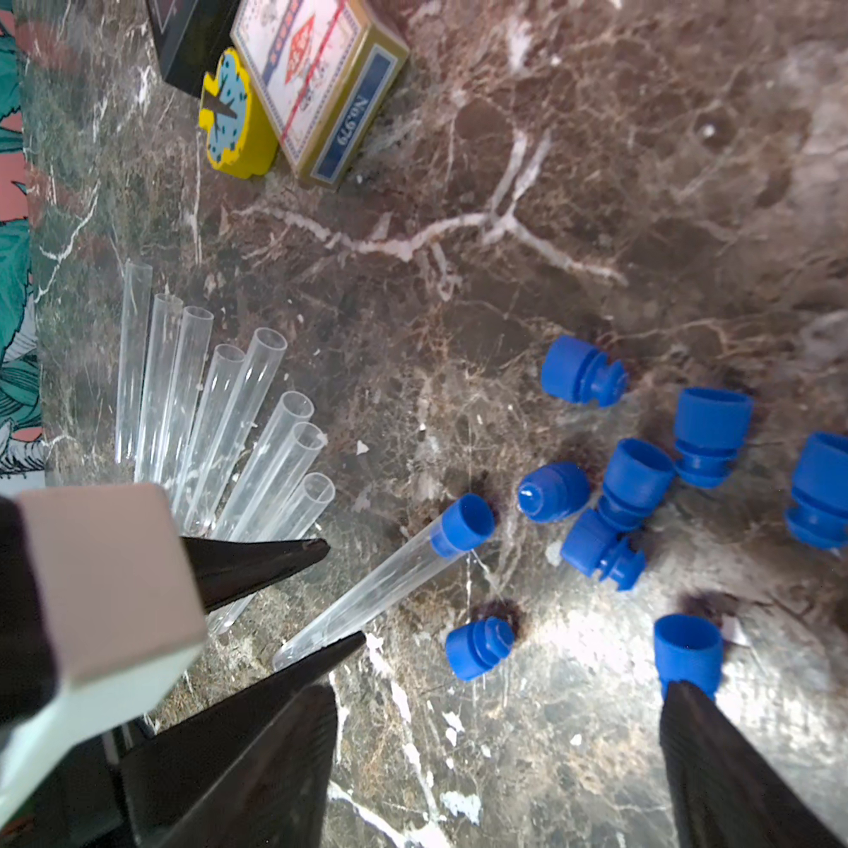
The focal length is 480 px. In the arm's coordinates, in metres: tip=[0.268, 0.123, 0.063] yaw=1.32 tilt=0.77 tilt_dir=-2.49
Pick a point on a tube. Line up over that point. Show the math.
Tube: pixel (466, 522)
Spot straight below the gripper: (607, 620)
Gap right in the picture ≈ -0.041 m
Gap up in the picture ≈ 0.024 m
Picture right, in the arm's axes = (cos(yaw), sin(yaw)) = (cos(1.32), sin(1.32)) = (0.248, 0.969)
Picture up, in the arm's axes = (-sin(yaw), cos(yaw)) = (-0.969, 0.248)
Move = gap right × picture right + gap up × picture up = -0.041 × (0.248, 0.969) + 0.024 × (-0.969, 0.248) = (-0.033, -0.034) m
Goal = tip + move = (0.268, 0.123) + (-0.033, -0.034) = (0.235, 0.089) m
Length of the move = √((-0.033)² + (-0.034)²) = 0.047 m
Lined up already (within 0.02 m)? 0.047 ≥ 0.02, so no
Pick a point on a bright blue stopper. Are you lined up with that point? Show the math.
Bright blue stopper: pixel (711, 413)
Spot straight below the gripper: (607, 620)
Gap right in the picture ≈ 0.031 m
Gap up in the picture ≈ 0.055 m
Picture right, in the arm's axes = (cos(yaw), sin(yaw)) = (cos(1.32), sin(1.32)) = (0.248, 0.969)
Picture up, in the arm's axes = (-sin(yaw), cos(yaw)) = (-0.969, 0.248)
Move = gap right × picture right + gap up × picture up = 0.031 × (0.248, 0.969) + 0.055 × (-0.969, 0.248) = (-0.046, 0.044) m
Goal = tip + move = (0.268, 0.123) + (-0.046, 0.044) = (0.222, 0.167) m
Length of the move = √((-0.046)² + 0.044²) = 0.064 m
Lined up (within 0.02 m)? 0.064 ≥ 0.02, so no
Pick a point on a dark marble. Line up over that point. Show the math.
Dark marble: pixel (843, 207)
Spot straight below the gripper: (607, 620)
Gap right in the picture ≈ 0.054 m
Gap up in the picture ≈ 0.095 m
Picture right, in the arm's axes = (cos(yaw), sin(yaw)) = (cos(1.32), sin(1.32)) = (0.248, 0.969)
Picture up, in the arm's axes = (-sin(yaw), cos(yaw)) = (-0.969, 0.248)
Move = gap right × picture right + gap up × picture up = 0.054 × (0.248, 0.969) + 0.095 × (-0.969, 0.248) = (-0.079, 0.076) m
Goal = tip + move = (0.268, 0.123) + (-0.079, 0.076) = (0.189, 0.199) m
Length of the move = √((-0.079)² + 0.076²) = 0.110 m
Lined up already (within 0.02 m)? 0.110 ≥ 0.02, so no
